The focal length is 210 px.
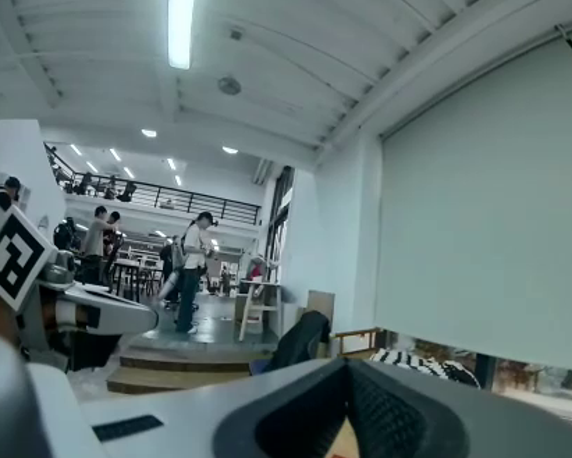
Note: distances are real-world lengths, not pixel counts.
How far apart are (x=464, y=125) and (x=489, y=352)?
138.9 centimetres

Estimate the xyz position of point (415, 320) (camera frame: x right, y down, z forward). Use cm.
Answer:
(80.2, 59.1, 107.9)

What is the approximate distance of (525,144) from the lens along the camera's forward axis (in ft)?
1.91

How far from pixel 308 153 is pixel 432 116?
176.0 cm

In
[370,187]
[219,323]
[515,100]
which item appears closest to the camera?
[515,100]

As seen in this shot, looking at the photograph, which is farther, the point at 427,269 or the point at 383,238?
the point at 383,238

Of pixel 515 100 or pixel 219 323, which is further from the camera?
pixel 219 323

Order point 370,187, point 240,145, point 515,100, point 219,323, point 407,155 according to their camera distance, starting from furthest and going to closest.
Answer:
point 219,323 → point 240,145 → point 370,187 → point 407,155 → point 515,100

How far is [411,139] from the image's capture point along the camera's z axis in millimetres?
1465

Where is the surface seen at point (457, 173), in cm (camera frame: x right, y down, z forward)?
(101.2, -38.4, 99.3)

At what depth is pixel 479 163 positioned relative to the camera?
848mm

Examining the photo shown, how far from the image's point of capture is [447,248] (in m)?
0.97

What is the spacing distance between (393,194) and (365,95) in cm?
108.3

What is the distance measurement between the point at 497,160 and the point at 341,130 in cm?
166.8

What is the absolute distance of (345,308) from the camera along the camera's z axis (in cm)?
157.6

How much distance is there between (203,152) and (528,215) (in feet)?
23.21

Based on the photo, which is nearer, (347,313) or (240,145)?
(347,313)

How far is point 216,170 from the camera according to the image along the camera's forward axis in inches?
274.05

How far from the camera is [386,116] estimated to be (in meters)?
1.70

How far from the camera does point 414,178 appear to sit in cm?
136.1

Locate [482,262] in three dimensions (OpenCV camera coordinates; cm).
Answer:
(97.1, 14.8, 74.0)

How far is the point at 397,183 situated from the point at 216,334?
275.5 cm

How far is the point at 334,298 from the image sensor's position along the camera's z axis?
1.79 meters
